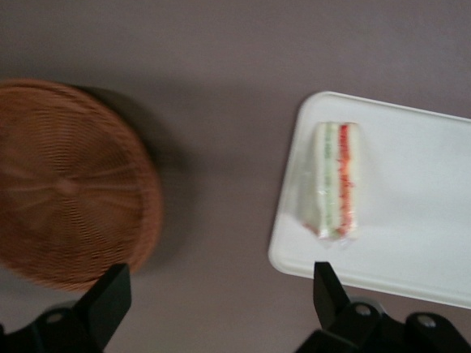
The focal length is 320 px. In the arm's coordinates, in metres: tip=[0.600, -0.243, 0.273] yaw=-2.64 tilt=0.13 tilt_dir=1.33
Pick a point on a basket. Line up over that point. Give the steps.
Basket: at (68, 183)
Spot straight below the gripper: (268, 150)
Offset right in the picture ≈ -0.279 m
Offset up in the picture ≈ -0.047 m
Picture right, in the arm's axes = (cos(yaw), sin(yaw)) = (cos(-2.64), sin(-2.64)) = (-0.877, -0.481)
Picture up, in the arm's axes = (-sin(yaw), cos(yaw)) = (0.481, -0.877)
Move = offset right · picture right + offset up · picture up = -0.279 · (-0.877, -0.481) + (-0.047) · (0.481, -0.877) = (0.222, 0.175) m
Target = tip + move = (0.600, -0.243) + (0.222, 0.175) = (0.822, -0.068) m
Distance to move = √(0.222² + 0.175²) = 0.283 m
Lined up before moving (within 0.02 m)? 0.283 ≥ 0.02, so no
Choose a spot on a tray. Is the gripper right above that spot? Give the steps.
Tray: at (438, 206)
Spot straight below the gripper: (268, 150)
Offset right in the picture ≈ 0.229 m
Offset up in the picture ≈ -0.074 m
Picture right, in the arm's axes = (cos(yaw), sin(yaw)) = (cos(-2.64), sin(-2.64)) = (-0.877, -0.481)
Picture up, in the arm's axes = (-sin(yaw), cos(yaw)) = (0.481, -0.877)
Move = offset right · picture right + offset up · picture up = 0.229 · (-0.877, -0.481) + (-0.074) · (0.481, -0.877) = (-0.236, -0.045) m
Target = tip + move = (0.600, -0.243) + (-0.236, -0.045) = (0.364, -0.288) m
Distance to move = √((-0.236)² + (-0.045)²) = 0.240 m
Lined up (within 0.02 m)? 0.240 ≥ 0.02, so no
